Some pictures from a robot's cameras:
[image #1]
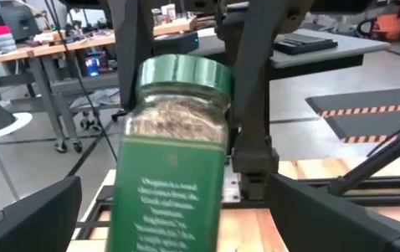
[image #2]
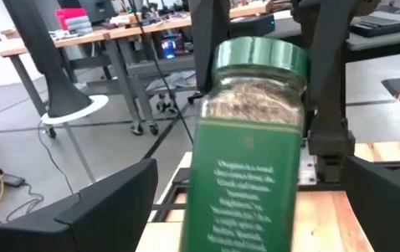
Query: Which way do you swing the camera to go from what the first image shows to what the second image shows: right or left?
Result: left
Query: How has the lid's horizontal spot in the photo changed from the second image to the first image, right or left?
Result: left
